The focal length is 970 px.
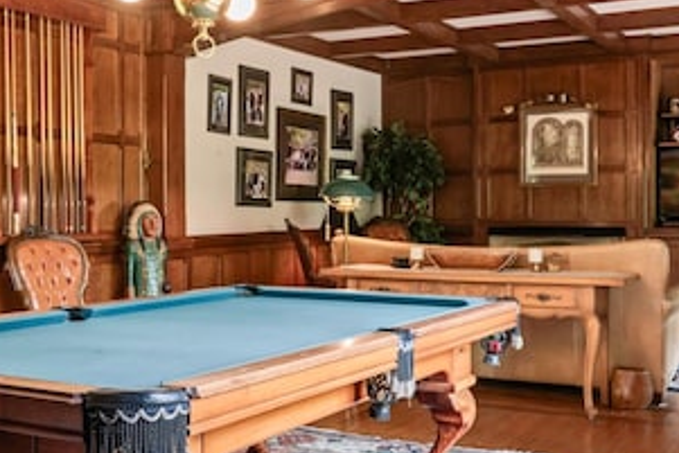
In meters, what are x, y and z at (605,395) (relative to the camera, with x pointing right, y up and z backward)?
(1.64, -1.05, -6.15)

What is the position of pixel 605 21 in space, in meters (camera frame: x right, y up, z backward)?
(2.33, 1.81, -8.91)

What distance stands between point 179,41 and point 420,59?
4375 mm

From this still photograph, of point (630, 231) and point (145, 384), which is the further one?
point (630, 231)

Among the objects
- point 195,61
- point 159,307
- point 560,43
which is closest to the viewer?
point 159,307

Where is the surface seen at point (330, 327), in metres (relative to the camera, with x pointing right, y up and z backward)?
(-0.03, -0.35, -3.34)

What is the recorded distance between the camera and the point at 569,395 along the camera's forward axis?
21.2 feet

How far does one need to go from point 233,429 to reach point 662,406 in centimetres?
429

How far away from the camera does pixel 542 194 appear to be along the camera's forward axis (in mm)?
10739

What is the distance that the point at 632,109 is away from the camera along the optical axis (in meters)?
10.4

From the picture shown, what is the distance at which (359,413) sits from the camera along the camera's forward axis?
19.1ft

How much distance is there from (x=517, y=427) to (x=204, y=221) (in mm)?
3669

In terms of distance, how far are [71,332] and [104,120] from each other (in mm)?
3762

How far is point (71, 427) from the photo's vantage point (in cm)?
202

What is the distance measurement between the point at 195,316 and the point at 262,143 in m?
5.57

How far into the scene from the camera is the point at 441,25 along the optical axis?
8892 millimetres

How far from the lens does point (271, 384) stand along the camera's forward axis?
94.5 inches

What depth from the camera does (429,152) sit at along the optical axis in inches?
425

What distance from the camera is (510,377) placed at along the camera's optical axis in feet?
21.4

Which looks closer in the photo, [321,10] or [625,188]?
[321,10]

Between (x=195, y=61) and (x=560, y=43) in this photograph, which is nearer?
(x=195, y=61)

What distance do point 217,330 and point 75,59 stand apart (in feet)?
12.0

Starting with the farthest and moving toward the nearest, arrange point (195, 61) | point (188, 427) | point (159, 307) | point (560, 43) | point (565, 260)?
point (560, 43)
point (195, 61)
point (565, 260)
point (159, 307)
point (188, 427)
